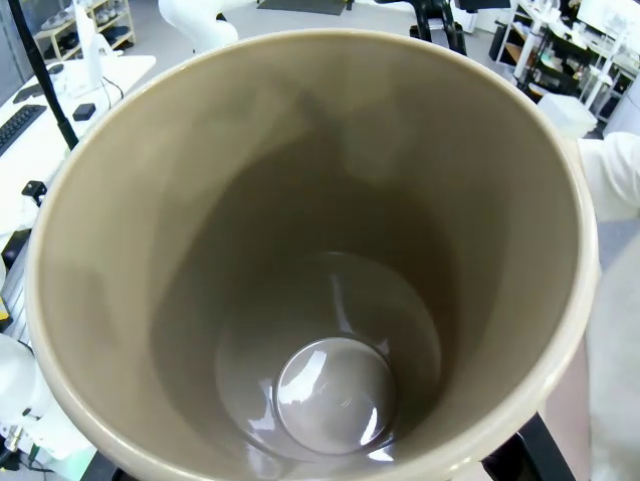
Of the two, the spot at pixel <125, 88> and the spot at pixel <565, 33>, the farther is the spot at pixel <565, 33>.
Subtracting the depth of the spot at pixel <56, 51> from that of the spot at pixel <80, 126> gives -110.7 cm.
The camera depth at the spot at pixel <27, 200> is 65.1 cm.
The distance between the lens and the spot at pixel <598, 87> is 214.0 cm.
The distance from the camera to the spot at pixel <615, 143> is 32.8 cm.
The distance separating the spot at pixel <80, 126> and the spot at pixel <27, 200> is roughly 26.3 cm.
